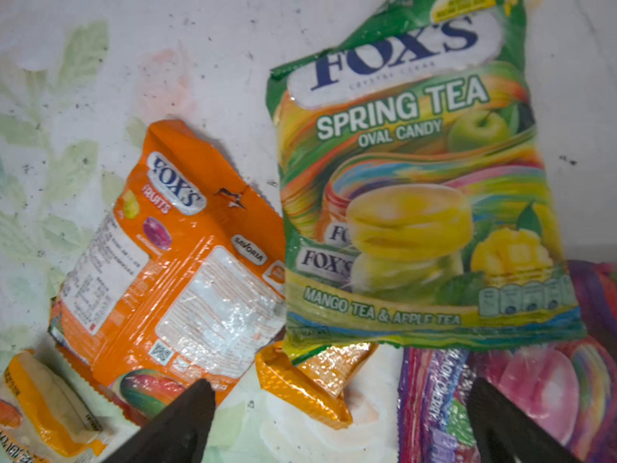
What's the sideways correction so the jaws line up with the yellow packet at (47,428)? 20.7 cm to the left
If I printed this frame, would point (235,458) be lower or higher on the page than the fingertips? lower
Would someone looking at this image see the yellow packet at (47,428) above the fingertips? no
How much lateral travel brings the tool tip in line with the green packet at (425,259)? 3.9 cm to the right
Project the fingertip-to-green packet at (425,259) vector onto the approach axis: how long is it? 3.6 cm
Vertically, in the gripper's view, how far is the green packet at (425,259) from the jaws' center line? 3.2 cm up
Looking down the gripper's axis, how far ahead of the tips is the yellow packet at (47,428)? 5.0 cm
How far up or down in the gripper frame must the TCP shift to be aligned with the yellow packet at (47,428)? 10.4 cm down
